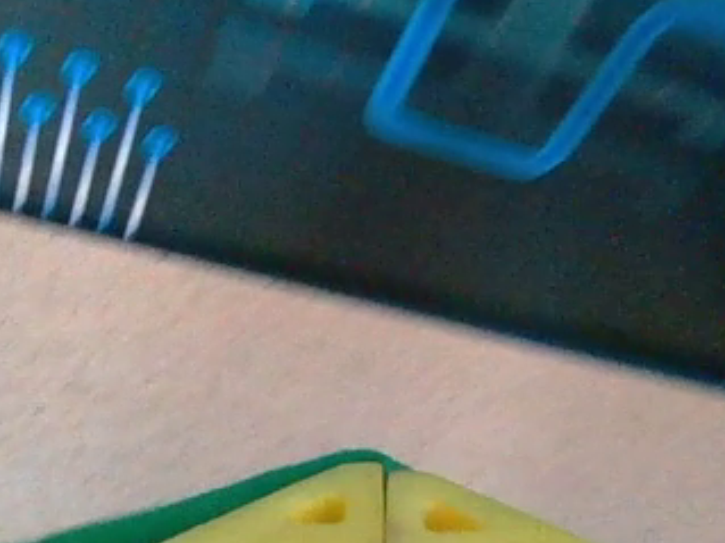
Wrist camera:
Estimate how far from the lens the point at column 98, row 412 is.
Roughly 514 mm from the viewpoint.
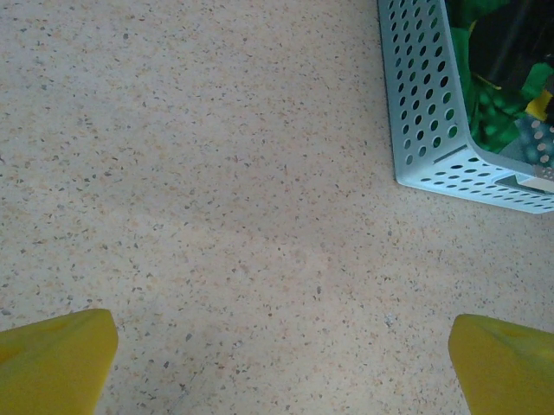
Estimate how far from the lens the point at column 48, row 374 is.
Roughly 69 mm from the viewpoint.
